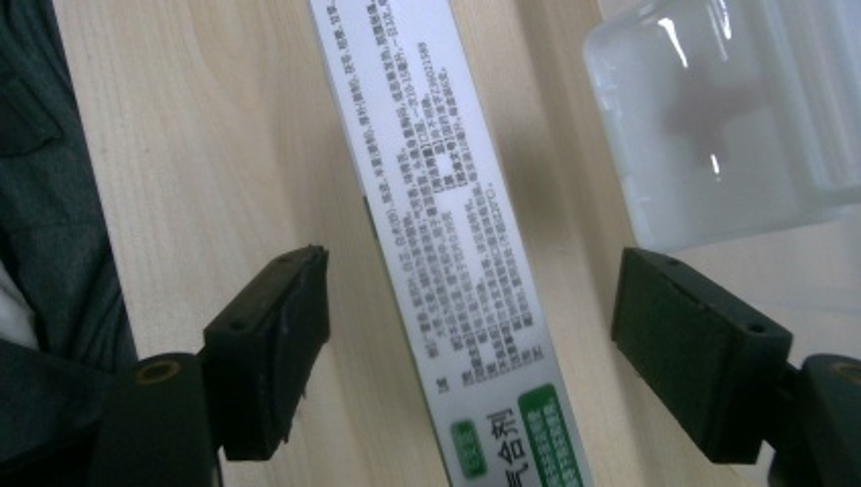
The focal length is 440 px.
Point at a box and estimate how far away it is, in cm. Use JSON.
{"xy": [447, 252], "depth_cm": 8.4}
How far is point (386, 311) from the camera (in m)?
0.177
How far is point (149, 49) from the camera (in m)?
0.170
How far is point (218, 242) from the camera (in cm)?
17.1
